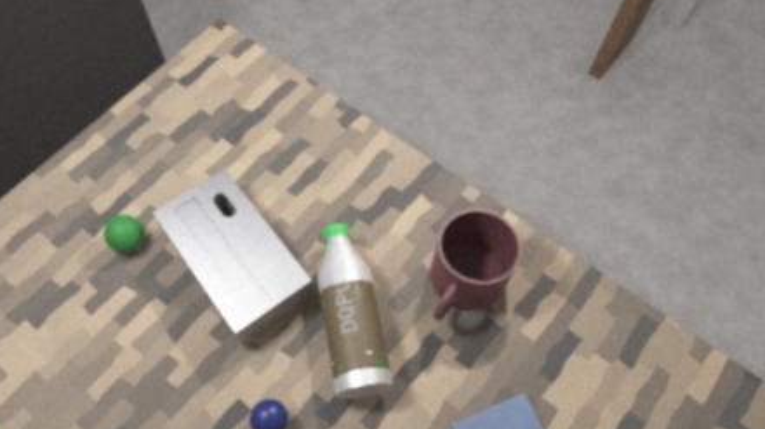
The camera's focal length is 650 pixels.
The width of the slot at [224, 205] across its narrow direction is 0.6 inches.
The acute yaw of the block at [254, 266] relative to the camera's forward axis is 42°.
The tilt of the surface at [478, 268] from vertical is 90°.
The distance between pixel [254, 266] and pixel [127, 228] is 6.2 inches.
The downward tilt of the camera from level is 62°.
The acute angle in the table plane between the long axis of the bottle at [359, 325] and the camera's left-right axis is 79°.
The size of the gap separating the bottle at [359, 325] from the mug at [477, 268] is 2.2 inches.
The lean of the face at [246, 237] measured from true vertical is 90°.
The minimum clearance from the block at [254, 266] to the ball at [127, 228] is 0.7 inches.
